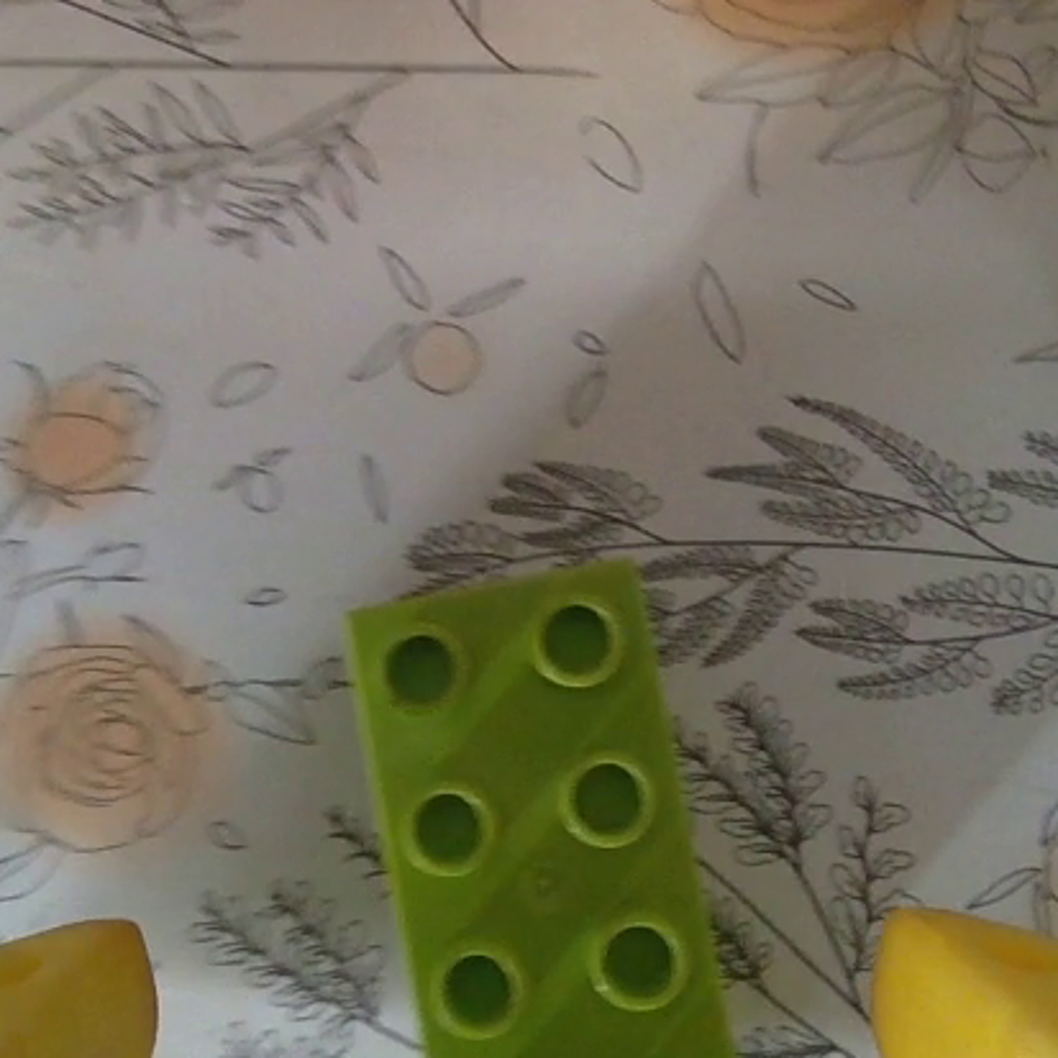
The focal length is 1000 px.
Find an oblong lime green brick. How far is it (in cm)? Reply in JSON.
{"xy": [546, 879], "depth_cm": 10.1}
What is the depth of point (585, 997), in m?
0.10
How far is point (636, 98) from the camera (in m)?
0.13
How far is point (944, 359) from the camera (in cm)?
12.3
